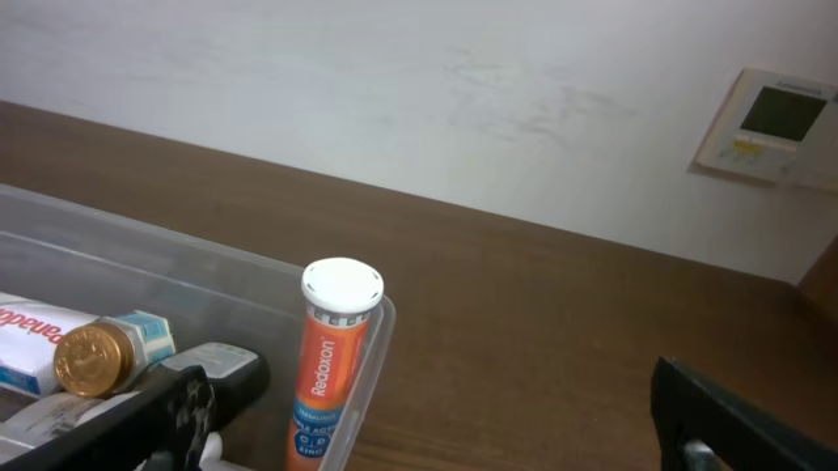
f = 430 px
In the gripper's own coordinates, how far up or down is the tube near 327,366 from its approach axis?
59 mm down.

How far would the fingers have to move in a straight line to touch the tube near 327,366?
102 mm.

